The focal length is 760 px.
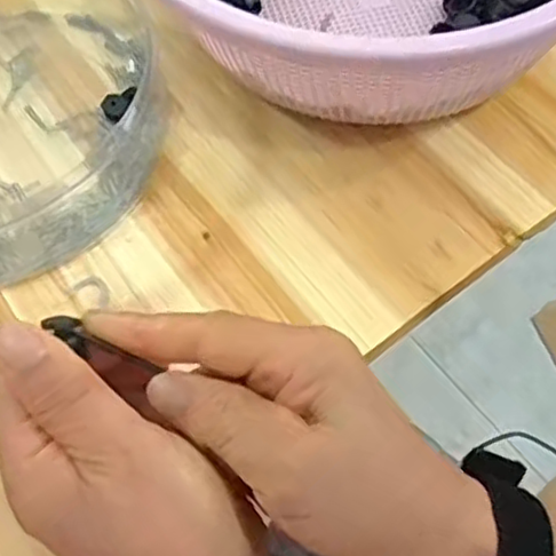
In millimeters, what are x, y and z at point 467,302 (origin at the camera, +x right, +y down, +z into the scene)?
(302, 39, 1200)

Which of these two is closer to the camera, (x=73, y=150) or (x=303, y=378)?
(x=303, y=378)

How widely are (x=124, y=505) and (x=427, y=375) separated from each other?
37.48 inches

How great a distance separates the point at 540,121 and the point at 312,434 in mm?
253

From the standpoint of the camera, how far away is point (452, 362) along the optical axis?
1.162 metres

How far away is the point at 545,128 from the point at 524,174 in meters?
0.036

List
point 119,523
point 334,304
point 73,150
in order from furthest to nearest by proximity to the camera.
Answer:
point 73,150
point 334,304
point 119,523

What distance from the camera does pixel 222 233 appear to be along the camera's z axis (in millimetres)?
389

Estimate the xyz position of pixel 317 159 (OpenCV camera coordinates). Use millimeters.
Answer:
(22, -64, 407)

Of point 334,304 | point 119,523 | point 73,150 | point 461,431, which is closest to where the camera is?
point 119,523

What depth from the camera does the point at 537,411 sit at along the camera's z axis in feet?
3.779

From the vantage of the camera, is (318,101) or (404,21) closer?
(318,101)

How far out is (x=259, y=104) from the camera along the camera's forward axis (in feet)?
1.407

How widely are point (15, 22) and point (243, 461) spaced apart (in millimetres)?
342

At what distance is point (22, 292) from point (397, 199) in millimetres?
192

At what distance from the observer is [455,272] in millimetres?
370

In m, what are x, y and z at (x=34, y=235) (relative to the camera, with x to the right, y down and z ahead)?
(-0.121, -0.022, 0.393)

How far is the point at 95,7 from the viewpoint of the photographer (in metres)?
0.470

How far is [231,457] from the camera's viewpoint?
9.93 inches

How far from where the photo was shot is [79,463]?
24.9cm

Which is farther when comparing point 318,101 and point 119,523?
point 318,101

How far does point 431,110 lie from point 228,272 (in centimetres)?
13.2

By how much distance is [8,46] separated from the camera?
46.1cm
